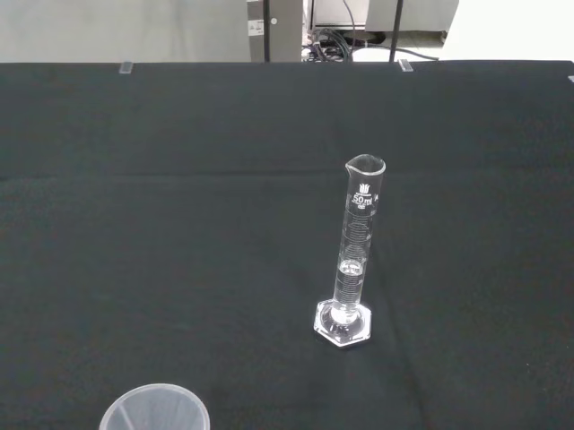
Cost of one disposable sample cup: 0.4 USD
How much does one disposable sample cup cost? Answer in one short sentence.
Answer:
One disposable sample cup costs 0.4 USD.
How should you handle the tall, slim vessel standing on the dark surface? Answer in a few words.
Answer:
Gently, keeping it upright
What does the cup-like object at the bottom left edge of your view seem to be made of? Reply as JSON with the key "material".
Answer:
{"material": "translucent plastic"}
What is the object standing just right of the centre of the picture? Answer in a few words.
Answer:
A graduated measuring cylinder
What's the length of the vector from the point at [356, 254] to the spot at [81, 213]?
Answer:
366mm.
